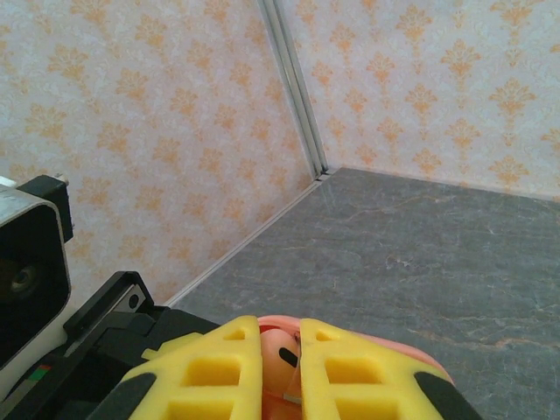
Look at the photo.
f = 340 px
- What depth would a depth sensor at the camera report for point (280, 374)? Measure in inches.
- 3.2 in
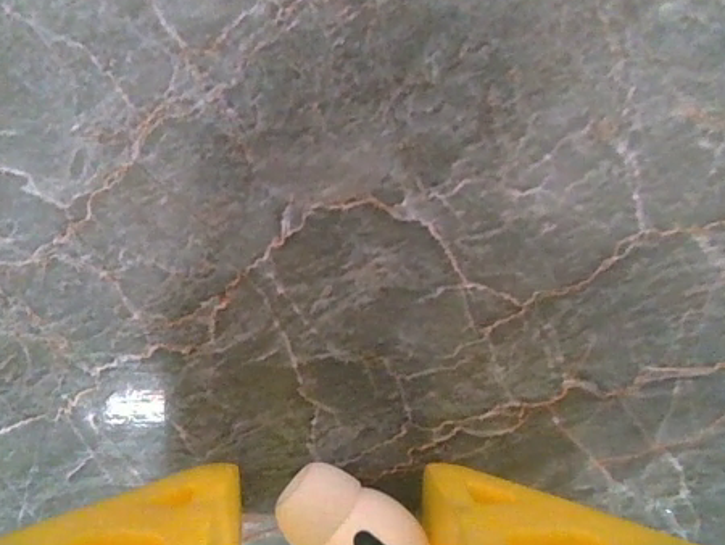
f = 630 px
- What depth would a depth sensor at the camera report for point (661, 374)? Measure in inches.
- 3.4 in
